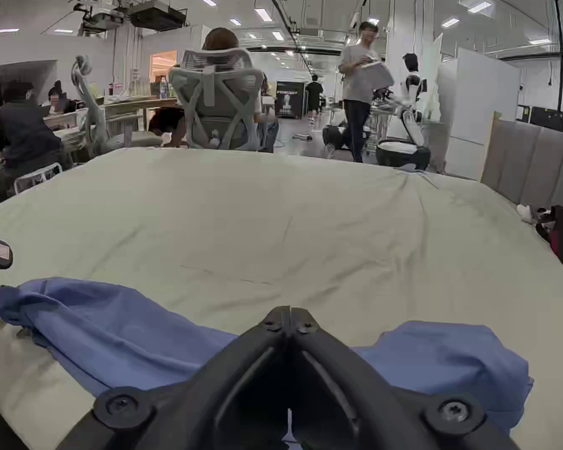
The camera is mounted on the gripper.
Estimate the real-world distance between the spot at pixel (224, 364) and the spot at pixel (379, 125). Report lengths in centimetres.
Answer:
416.9 centimetres.
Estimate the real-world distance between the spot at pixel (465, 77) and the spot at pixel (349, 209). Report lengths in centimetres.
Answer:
304.9 centimetres.
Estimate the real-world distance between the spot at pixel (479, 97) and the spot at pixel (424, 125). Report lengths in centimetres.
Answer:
90.6 centimetres.
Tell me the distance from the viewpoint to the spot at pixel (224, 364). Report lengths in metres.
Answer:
0.069 metres.
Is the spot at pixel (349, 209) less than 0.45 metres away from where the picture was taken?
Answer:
No.
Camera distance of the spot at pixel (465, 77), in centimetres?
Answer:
196.3 centimetres.
